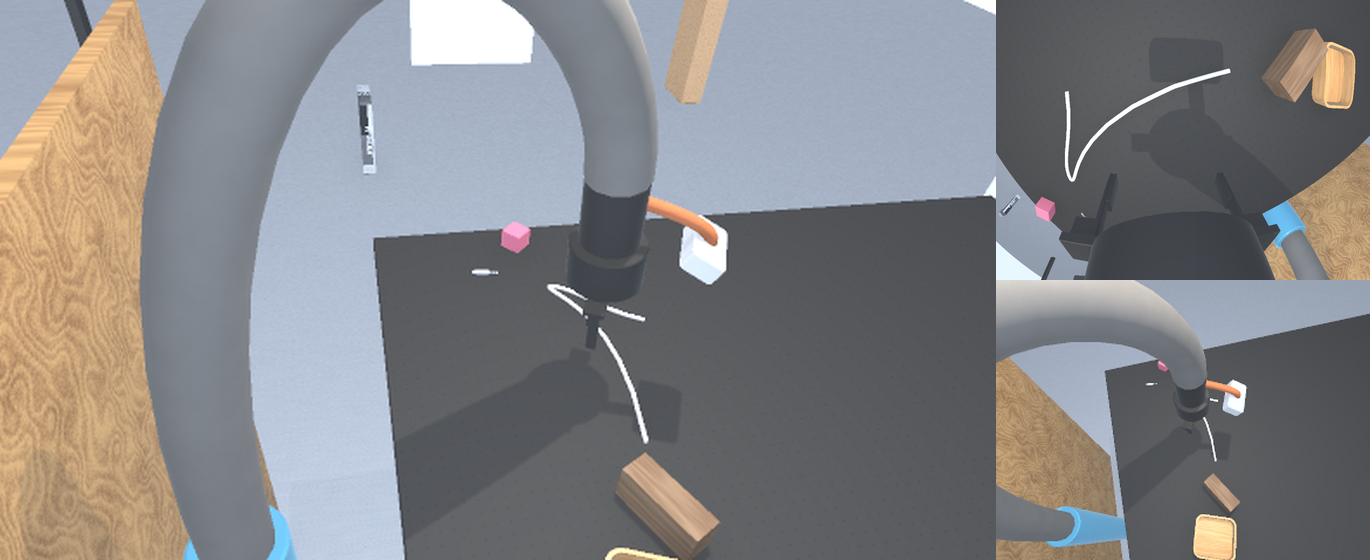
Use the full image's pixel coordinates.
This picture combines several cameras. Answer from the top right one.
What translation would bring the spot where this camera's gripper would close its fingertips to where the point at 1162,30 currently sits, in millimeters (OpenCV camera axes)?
(-7, -151, 36)

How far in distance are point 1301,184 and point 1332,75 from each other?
0.205 m

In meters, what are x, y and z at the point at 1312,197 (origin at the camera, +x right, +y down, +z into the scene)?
(0.463, 0.194, 0.477)

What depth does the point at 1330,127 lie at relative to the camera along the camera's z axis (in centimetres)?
24.1

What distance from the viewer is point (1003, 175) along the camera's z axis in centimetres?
108.3

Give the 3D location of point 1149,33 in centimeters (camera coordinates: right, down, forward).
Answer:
(-3.4, -11.8, 16.5)

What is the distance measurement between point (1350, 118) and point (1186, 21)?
0.355 meters

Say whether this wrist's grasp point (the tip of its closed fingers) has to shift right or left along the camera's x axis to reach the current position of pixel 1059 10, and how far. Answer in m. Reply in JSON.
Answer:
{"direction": "left", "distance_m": 0.133}

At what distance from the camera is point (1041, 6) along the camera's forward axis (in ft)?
0.404

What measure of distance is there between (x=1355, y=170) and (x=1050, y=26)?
2.993 ft

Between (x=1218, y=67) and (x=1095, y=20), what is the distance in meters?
0.154

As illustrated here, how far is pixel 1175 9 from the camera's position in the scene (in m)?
0.157

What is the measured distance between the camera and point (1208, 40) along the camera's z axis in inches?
6.90

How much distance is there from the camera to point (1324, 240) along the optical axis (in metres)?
0.336

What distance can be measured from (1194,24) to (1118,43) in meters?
0.089

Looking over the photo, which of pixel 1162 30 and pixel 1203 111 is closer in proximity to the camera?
pixel 1162 30

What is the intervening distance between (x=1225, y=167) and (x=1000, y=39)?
1.307 feet

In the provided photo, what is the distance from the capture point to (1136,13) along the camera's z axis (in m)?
0.154

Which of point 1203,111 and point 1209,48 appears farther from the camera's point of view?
point 1203,111

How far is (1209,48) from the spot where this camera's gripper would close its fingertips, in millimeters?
149

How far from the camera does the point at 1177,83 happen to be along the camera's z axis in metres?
0.188

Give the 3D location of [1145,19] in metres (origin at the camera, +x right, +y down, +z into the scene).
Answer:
(-0.037, -0.133, 0.158)

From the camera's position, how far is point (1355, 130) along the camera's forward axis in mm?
254
